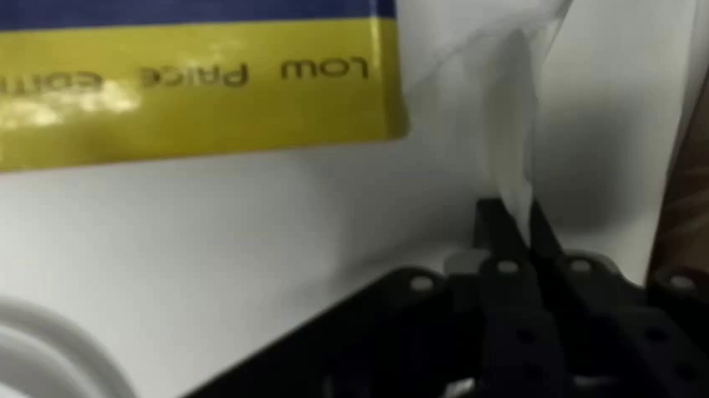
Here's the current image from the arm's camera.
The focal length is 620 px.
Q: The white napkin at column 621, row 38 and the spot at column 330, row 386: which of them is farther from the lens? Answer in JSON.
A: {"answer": "white napkin at column 621, row 38"}
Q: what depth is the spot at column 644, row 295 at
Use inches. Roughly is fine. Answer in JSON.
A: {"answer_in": 5}
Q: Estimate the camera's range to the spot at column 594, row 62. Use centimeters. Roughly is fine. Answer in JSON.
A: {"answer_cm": 16}
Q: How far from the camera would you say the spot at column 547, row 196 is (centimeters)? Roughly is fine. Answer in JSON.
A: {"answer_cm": 17}
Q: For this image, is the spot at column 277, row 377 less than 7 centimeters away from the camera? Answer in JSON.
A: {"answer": false}
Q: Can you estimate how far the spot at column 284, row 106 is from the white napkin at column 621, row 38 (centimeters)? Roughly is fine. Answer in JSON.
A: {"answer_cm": 10}
